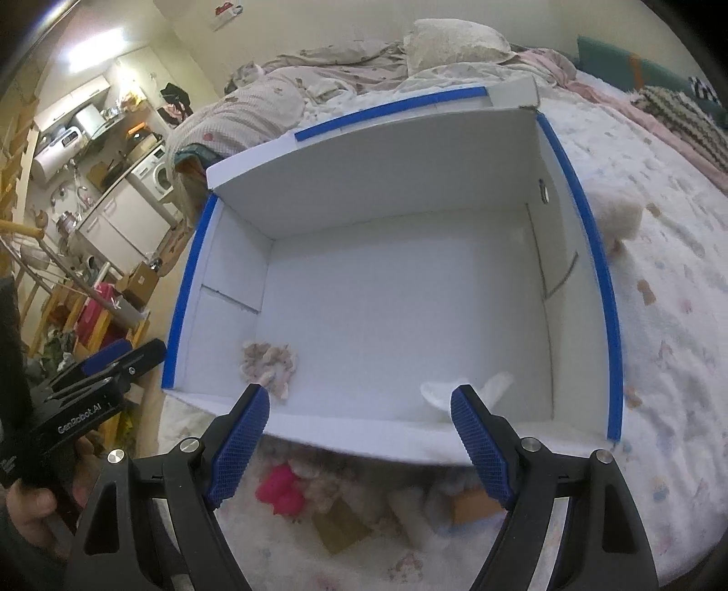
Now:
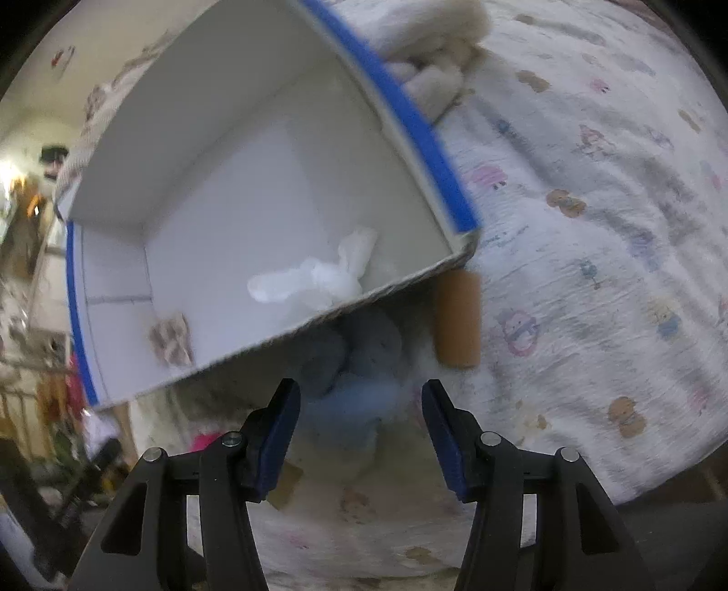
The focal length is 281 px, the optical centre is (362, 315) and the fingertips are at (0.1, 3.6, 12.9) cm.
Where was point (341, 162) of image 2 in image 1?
[507, 311]
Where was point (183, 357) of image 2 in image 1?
[279, 388]
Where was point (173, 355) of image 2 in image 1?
[269, 381]
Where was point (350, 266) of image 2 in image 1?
[490, 399]
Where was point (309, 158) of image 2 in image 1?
[483, 291]
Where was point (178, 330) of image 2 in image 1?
[287, 364]
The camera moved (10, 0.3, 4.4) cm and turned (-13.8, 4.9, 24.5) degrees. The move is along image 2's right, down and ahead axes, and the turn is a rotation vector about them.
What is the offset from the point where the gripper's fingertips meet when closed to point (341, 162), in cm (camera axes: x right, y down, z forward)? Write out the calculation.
Same point in image 1: (507, 311)
Lens distortion: too large to triangulate
Estimated depth ≈ 18.0 cm
Right of the camera ≈ -1.5 cm
Down from the camera ≈ -10.9 cm
Offset = (right, down, depth) − fingertips = (-1.5, -10.9, 18.0) − (0.1, 3.6, 12.9) = (-1.6, -14.5, 5.1) cm
If I closed now, would that point be between the fingertips? no
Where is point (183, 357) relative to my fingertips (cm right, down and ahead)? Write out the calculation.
Same point in image 1: (279, 388)
Lens distortion: too large to triangulate
Estimated depth ≈ 24.9 cm
Right of the camera ≈ -18.8 cm
Down from the camera ≈ 4.4 cm
Offset = (right, down, depth) − fingertips = (-18.8, 4.4, 24.9) − (0.1, 3.6, 12.9) = (-18.9, 0.8, 12.0) cm
If I closed now, would that point be between the fingertips? no
